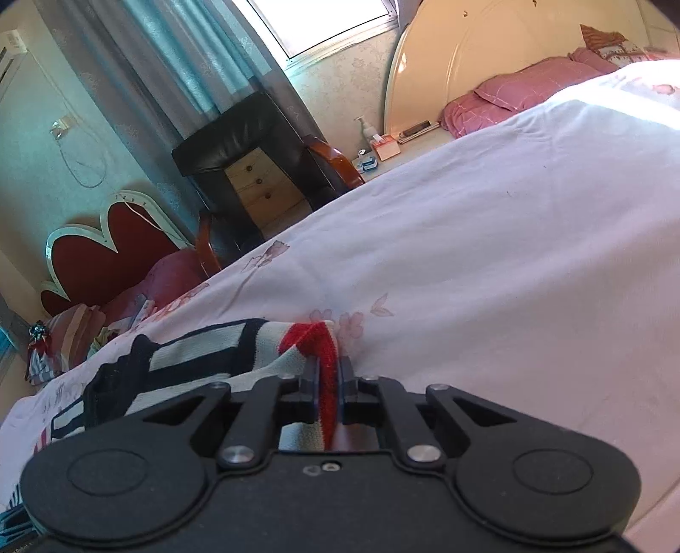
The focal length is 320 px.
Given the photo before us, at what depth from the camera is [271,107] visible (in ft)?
3.38

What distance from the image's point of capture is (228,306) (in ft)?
0.79

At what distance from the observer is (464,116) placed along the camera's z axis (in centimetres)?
106.9

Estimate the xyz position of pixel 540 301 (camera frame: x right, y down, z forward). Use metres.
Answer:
(0.091, 0.005, 0.117)

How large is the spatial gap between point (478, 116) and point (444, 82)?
0.27m

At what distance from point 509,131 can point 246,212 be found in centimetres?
106.9

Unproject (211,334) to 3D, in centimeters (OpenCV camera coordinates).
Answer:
(-8.9, 3.3, 22.0)

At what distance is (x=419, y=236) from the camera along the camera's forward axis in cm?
18.7

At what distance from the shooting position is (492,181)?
0.19 m

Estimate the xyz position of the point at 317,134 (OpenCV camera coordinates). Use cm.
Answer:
(-6.3, -62.8, 117.6)

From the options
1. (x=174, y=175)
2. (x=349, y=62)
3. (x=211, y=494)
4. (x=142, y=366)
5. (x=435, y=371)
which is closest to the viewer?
(x=211, y=494)

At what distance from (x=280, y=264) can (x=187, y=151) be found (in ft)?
3.60

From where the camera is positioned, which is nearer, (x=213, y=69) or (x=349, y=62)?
(x=213, y=69)

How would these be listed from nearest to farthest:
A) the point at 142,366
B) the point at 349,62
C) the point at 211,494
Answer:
the point at 211,494
the point at 142,366
the point at 349,62

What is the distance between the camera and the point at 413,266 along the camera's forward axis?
0.17 m

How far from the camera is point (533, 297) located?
0.12 meters

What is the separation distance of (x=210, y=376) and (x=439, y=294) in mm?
151

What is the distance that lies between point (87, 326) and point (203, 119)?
4.089ft

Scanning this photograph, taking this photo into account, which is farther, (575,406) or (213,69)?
(213,69)

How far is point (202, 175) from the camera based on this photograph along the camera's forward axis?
1.08 meters

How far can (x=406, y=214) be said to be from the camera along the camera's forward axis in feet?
0.68

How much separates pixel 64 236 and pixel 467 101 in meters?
2.24
